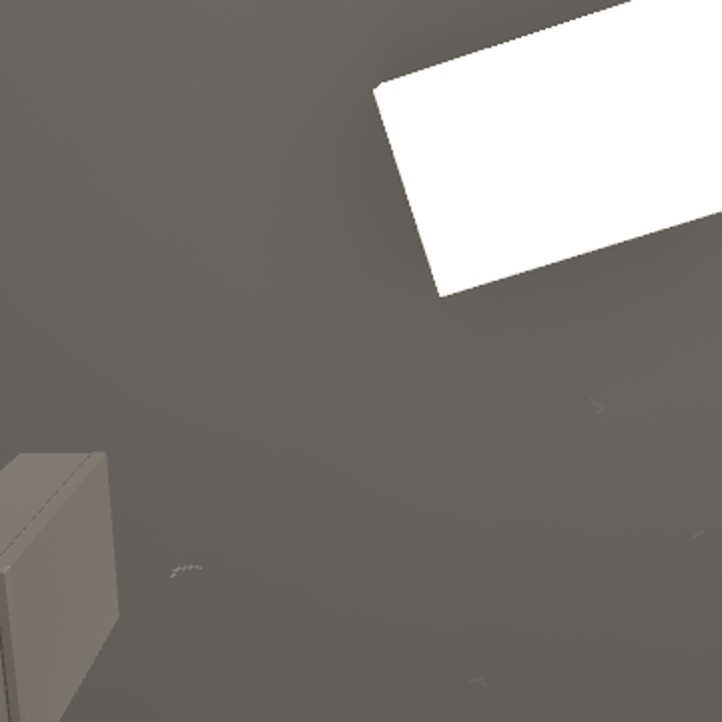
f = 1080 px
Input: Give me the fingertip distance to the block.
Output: Roughly 4 inches
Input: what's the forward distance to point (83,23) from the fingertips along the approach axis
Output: Roughly 4 inches
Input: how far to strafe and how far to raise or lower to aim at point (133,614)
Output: Left 3 inches, down 3 inches
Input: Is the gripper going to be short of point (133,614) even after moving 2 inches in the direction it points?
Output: Yes
